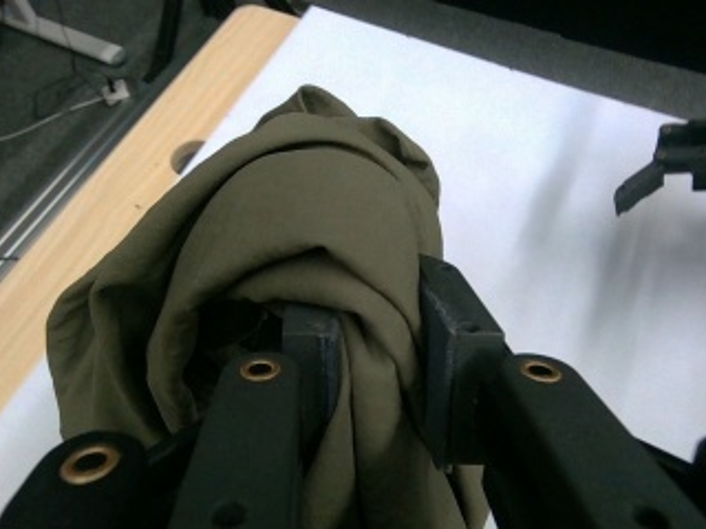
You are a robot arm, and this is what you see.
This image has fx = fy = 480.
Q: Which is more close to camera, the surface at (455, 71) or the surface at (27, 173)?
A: the surface at (455, 71)
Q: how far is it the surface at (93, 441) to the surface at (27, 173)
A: 157.1 centimeters
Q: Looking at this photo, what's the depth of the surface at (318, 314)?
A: 8.7 centimeters
